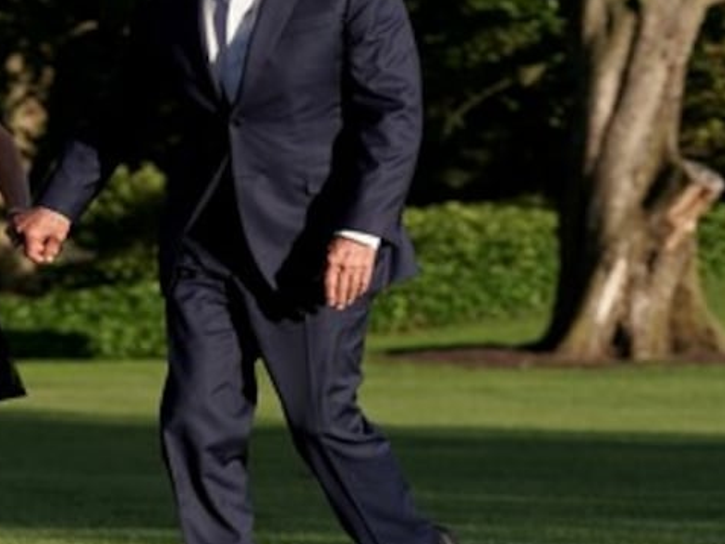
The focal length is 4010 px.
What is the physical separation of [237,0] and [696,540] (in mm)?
7365

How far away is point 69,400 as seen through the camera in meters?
35.7

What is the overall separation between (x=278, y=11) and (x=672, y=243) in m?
31.7

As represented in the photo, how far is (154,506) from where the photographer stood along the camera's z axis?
19.5 m

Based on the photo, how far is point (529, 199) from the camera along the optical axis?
55095 millimetres

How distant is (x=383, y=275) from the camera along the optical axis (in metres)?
9.73

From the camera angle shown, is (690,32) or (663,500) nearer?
(663,500)

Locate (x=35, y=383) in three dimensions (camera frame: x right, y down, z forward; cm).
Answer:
(-320, 109, 3925)

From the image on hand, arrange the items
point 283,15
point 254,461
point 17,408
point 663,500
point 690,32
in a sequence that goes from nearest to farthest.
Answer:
point 283,15 < point 663,500 < point 254,461 < point 17,408 < point 690,32

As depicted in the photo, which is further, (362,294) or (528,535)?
(528,535)

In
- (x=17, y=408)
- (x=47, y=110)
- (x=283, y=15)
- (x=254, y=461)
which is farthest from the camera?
(x=47, y=110)

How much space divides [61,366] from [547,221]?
32.2 feet

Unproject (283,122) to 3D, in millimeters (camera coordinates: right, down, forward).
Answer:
(-191, -362, 9698)

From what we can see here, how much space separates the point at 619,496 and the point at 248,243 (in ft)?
38.3

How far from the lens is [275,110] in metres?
9.69

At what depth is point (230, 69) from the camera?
31.8ft

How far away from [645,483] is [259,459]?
3.98 meters

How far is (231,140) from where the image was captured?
9679 millimetres

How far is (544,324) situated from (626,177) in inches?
250

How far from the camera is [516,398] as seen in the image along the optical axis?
1422 inches

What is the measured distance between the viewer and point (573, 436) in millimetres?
29570

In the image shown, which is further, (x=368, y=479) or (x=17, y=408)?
(x=17, y=408)

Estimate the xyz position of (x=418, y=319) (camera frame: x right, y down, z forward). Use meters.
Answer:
(0.66, 0.56, 47.37)
